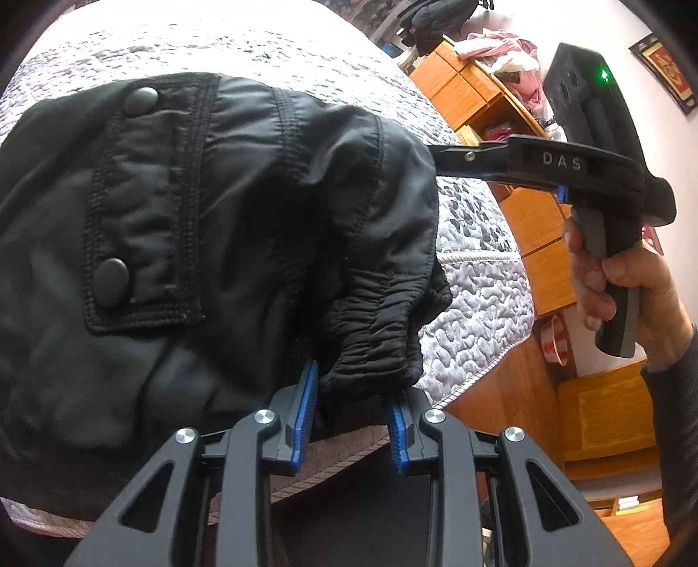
Please identify which of the spot at (513, 395) and the spot at (291, 444) is nearest the camera. Tell me briefly.
The spot at (291, 444) is closest.
Please identify which of the spot at (564, 406) and the spot at (398, 85) is nearest the camera. Tell me briefly.
The spot at (398, 85) is closest.
Please identify which of the spot at (347, 76) and the spot at (438, 394) is nearest the camera. Tell me briefly.
The spot at (438, 394) is closest.
Quick one: depth of the spot at (567, 349) (centimeters)? Tell me briefly.
The depth is 139.6 cm.
The spot at (347, 76) is how far from the spot at (567, 349) (centimeters)? Tell me briefly.
They're about 202.1 cm apart.
The spot at (398, 85) and the spot at (564, 406): distance (centimeters)? Tell me briefly.
roughly 218.2 cm
Tell me the distance between the spot at (513, 395) and the spot at (438, 394). I need it in centimeters. Tell me briefly.
Just about 120.6 cm.
